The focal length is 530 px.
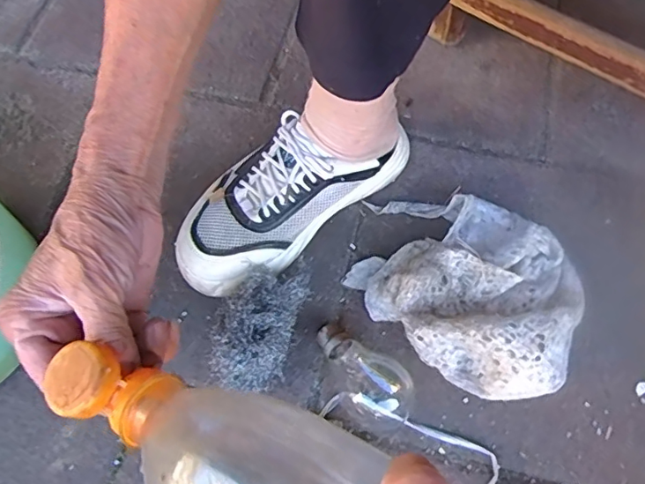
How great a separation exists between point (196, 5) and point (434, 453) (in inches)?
14.73

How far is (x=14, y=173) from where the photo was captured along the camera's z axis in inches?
21.42

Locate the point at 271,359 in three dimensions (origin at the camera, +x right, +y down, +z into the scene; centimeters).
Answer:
(-4.2, 9.7, 43.8)

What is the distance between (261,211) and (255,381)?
14.2 centimetres

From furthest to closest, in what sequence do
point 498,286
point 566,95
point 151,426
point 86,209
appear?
point 566,95 → point 498,286 → point 86,209 → point 151,426

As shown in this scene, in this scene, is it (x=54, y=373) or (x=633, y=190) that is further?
(x=633, y=190)

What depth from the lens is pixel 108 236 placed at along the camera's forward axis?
0.268 metres

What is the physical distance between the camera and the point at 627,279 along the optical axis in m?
0.484

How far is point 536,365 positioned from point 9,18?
2.277 feet

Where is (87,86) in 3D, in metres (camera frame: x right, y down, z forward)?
(-0.264, -0.175, 0.595)

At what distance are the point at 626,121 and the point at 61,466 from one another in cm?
63.1

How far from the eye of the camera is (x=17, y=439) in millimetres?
442

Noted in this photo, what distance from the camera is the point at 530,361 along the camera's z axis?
40.4cm

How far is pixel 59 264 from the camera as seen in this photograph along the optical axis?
0.260 metres

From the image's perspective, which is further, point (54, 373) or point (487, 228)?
point (487, 228)

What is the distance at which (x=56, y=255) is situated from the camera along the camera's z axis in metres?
0.262

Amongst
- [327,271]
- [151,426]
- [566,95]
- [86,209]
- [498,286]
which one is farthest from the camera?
[566,95]

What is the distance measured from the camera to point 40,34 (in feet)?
2.079

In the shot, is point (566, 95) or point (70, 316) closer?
point (70, 316)

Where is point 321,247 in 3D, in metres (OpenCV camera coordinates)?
(-0.001, 0.005, 0.502)

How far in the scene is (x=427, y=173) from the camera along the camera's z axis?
0.534 metres

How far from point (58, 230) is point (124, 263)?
3.7 cm

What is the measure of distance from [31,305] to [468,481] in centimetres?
34.6
